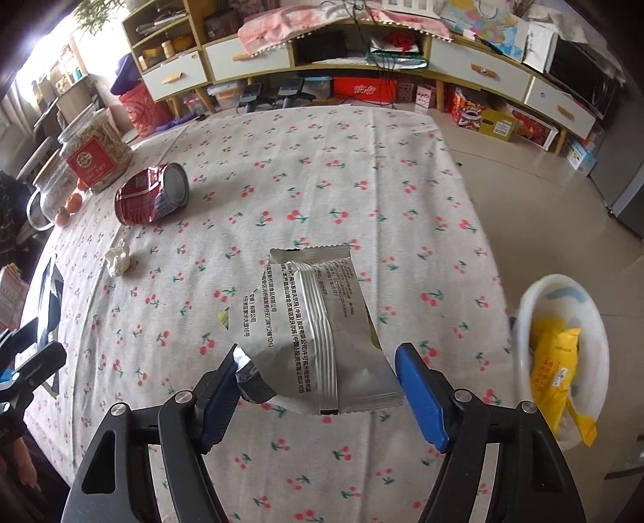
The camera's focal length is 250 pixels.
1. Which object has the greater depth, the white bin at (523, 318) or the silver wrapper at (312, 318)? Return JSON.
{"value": "white bin"}
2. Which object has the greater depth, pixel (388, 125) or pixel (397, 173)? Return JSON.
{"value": "pixel (388, 125)"}
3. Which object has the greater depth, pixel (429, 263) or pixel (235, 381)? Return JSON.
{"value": "pixel (429, 263)"}
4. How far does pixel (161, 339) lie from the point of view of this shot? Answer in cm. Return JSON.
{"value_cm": 17.0}
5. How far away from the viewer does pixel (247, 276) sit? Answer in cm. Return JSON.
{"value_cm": 18.8}
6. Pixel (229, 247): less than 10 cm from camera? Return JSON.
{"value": false}
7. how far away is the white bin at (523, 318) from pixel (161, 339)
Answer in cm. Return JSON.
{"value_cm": 31.0}
